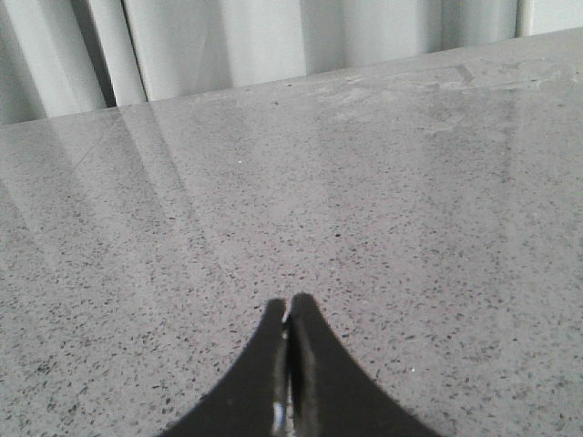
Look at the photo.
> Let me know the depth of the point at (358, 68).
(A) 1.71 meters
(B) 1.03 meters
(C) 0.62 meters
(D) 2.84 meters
C
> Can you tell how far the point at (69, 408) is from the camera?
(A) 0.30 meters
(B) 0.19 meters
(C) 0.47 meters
B
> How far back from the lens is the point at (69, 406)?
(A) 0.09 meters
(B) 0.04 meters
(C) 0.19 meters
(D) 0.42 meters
C
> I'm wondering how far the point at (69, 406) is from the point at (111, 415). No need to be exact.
0.02 meters.
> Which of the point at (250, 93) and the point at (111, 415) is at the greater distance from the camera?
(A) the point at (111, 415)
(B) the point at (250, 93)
B
